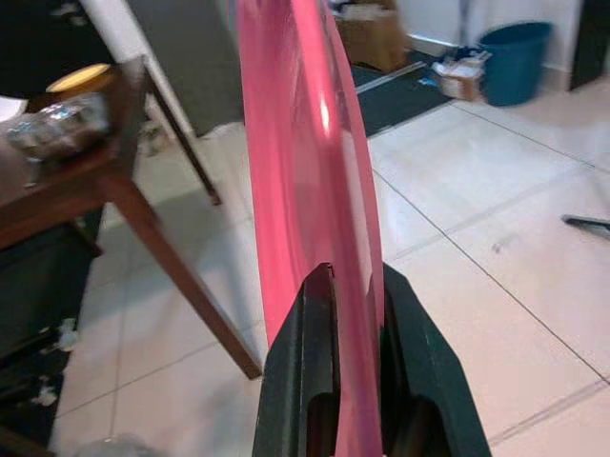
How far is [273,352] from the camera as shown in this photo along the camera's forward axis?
74 millimetres

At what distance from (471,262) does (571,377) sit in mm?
368

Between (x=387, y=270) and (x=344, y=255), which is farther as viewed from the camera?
(x=387, y=270)

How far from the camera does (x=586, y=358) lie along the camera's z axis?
0.81m

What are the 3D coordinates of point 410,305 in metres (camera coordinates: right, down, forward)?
(0.021, 0.017, 0.080)

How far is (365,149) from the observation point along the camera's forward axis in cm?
8.6

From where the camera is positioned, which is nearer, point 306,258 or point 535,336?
point 306,258

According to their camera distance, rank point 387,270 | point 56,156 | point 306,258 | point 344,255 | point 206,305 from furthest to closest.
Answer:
point 206,305
point 56,156
point 306,258
point 387,270
point 344,255

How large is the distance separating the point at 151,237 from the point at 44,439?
0.77m

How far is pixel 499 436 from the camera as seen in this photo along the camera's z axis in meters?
0.75

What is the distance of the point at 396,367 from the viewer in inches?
2.64

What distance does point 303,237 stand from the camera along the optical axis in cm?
16.1

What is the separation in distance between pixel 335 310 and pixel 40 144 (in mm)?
729

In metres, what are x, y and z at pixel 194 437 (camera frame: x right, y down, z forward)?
(-0.268, 0.516, 0.929)

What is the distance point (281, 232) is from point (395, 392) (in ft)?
0.40

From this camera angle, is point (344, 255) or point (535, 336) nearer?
point (344, 255)

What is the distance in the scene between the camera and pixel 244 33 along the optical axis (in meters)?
0.15

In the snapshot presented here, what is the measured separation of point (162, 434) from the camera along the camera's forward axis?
3.149 ft

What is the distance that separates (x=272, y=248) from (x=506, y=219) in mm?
1161

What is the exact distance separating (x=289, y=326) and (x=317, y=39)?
0.05 m

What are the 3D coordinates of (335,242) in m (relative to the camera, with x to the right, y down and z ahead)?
(0.005, 0.003, 0.066)

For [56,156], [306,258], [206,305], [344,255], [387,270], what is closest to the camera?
[344,255]

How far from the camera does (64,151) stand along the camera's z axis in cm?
65.7
